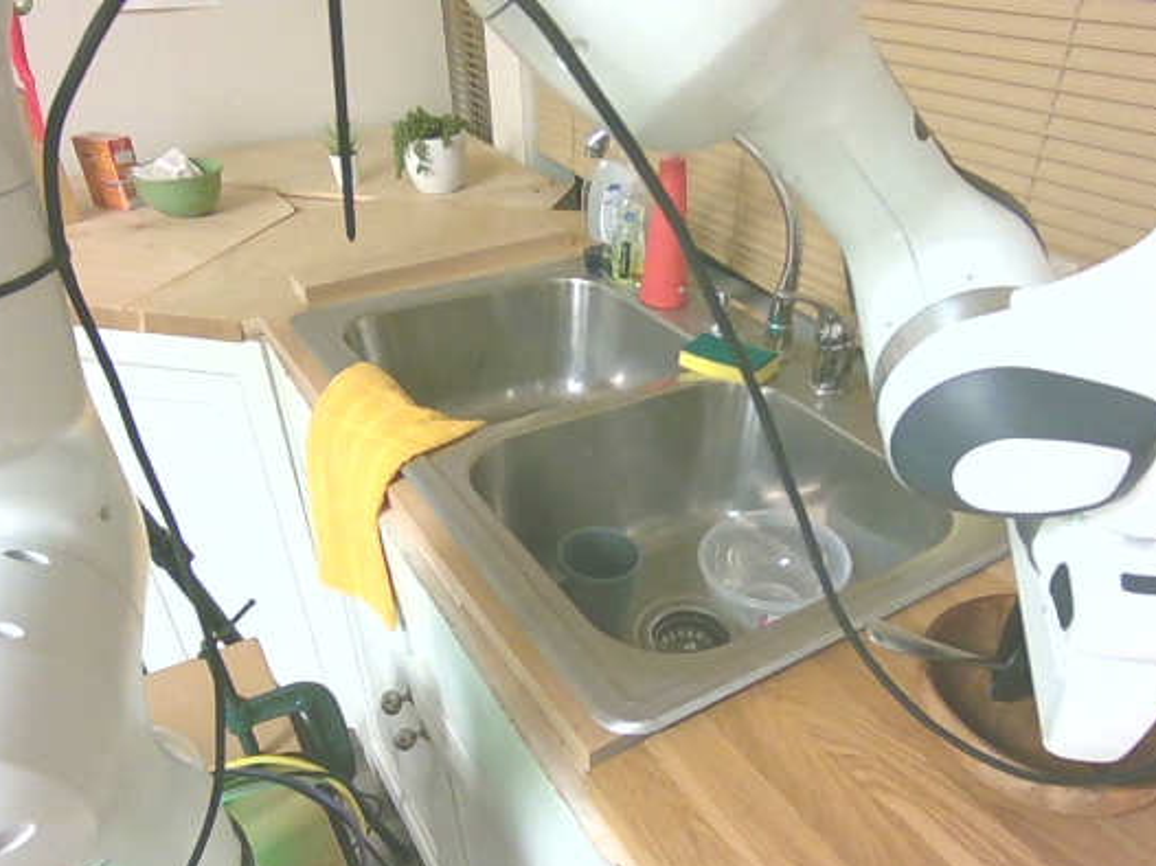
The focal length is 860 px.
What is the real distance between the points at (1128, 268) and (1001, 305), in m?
0.047
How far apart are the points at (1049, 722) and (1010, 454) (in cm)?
17.8
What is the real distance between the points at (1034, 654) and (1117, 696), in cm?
7.4
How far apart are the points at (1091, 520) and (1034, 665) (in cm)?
11.1
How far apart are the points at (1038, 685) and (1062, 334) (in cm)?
22.0
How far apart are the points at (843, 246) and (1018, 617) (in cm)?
26.7
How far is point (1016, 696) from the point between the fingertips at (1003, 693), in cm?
1.7
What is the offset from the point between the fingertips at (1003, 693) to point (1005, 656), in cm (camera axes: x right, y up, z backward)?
-1.2, 3.0, 3.0
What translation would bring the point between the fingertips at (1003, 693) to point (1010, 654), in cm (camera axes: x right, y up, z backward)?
-1.3, 3.3, 3.9
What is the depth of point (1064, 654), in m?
0.425
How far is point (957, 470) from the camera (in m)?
0.367
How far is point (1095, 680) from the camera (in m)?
0.417
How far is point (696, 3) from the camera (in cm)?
23.7
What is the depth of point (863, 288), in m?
0.437
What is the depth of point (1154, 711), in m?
0.417
